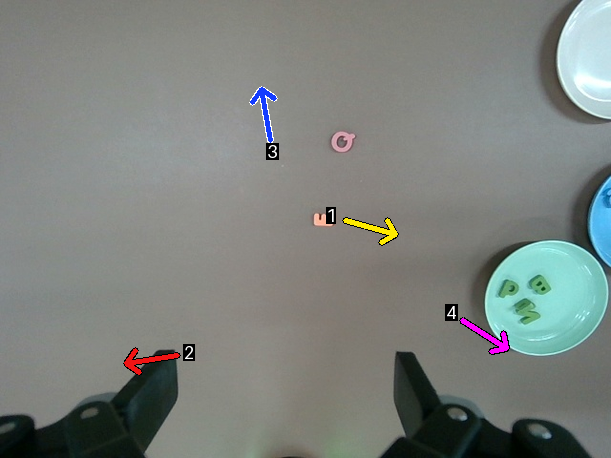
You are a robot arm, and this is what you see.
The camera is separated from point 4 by 64.7 centimeters.
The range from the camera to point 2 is 67.6 centimeters.
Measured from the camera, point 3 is 58.9 centimeters away.
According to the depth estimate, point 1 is 62.1 centimeters from the camera.
